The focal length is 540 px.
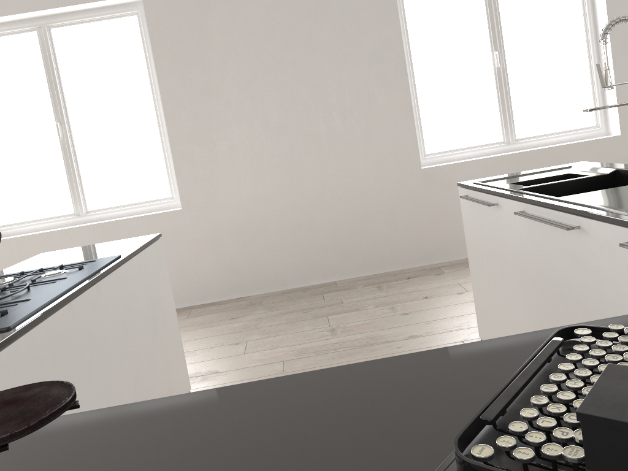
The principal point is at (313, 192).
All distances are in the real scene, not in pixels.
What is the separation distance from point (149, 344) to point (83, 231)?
2.71 m

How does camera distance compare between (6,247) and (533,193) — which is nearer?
(533,193)

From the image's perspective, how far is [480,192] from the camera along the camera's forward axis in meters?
2.34

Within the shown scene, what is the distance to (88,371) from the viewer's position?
1.56m

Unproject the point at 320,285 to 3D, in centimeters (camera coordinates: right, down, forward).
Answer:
(5, 79, 456)

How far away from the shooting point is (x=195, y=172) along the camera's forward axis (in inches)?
178

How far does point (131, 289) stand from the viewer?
2045 mm

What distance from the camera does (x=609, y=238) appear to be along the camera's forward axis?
1.40 m

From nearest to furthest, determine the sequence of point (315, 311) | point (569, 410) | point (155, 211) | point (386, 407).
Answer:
point (569, 410)
point (386, 407)
point (315, 311)
point (155, 211)

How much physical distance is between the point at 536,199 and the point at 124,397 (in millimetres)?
1523

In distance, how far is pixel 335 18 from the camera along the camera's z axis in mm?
4467

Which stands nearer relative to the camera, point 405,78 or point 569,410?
point 569,410

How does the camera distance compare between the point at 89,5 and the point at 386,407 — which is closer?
the point at 386,407

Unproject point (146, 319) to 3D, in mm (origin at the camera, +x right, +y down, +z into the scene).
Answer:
(-668, 508, 2167)

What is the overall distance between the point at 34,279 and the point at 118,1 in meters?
3.31

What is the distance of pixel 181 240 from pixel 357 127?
1.76 m

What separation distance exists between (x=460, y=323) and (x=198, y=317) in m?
2.04

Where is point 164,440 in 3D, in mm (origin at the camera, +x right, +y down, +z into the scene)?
(-172, 286, 625)

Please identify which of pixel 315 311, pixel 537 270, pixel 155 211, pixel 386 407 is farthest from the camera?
pixel 155 211

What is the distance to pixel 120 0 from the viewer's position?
445 cm

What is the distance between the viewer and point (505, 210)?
2.08 meters

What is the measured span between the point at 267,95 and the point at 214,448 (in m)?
4.06

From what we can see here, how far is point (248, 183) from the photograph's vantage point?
455 centimetres
